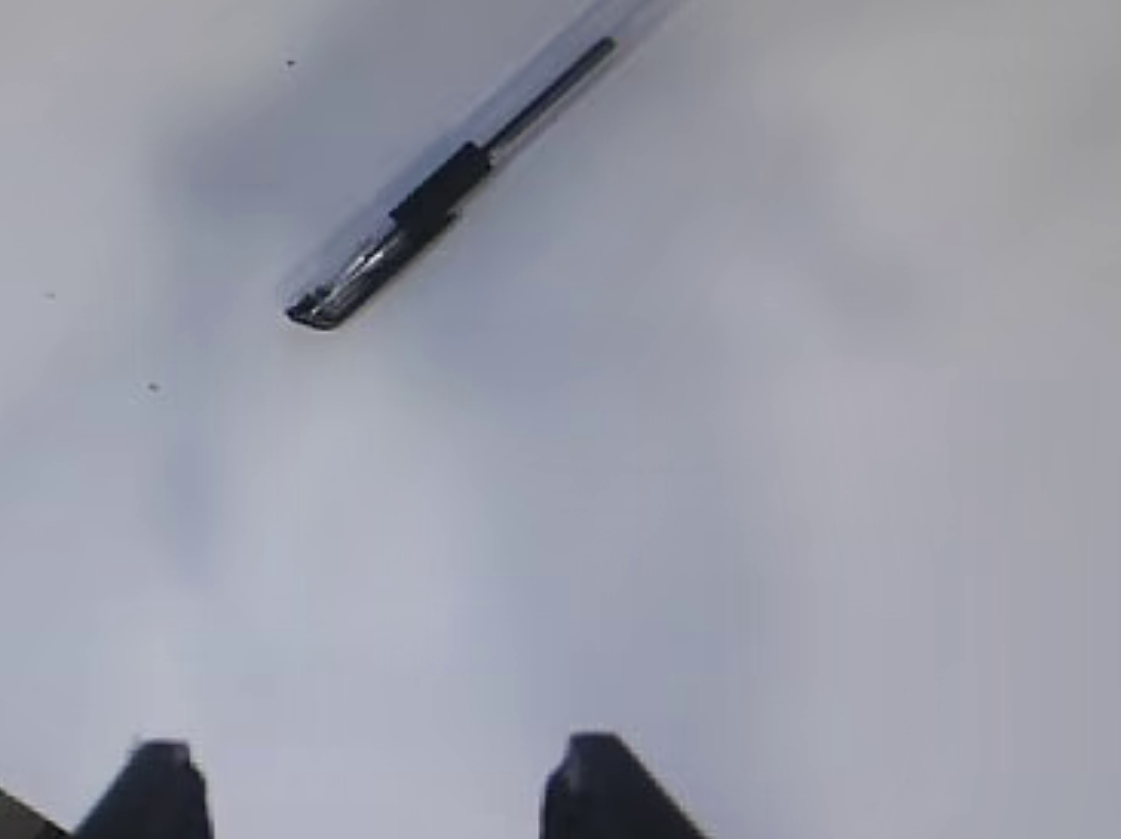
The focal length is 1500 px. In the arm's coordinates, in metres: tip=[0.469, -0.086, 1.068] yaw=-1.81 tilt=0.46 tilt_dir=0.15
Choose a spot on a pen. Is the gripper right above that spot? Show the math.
Pen: at (562, 75)
Spot straight below the gripper: (536, 560)
Gap right in the picture ≈ 0.007 m
Gap up in the picture ≈ 0.131 m
Picture right, in the arm's axes = (cos(yaw), sin(yaw)) = (cos(-1.81), sin(-1.81)) = (-0.237, -0.972)
Picture up, in the arm's axes = (-sin(yaw), cos(yaw)) = (0.972, -0.237)
Move = gap right · picture right + gap up · picture up = 0.007 · (-0.237, -0.972) + 0.131 · (0.972, -0.237) = (0.126, -0.038) m
Target = tip + move = (0.469, -0.086) + (0.126, -0.038) = (0.595, -0.124) m
Length of the move = √(0.126² + (-0.038)²) = 0.132 m
Lined up (within 0.02 m)? 0.132 ≥ 0.02, so no
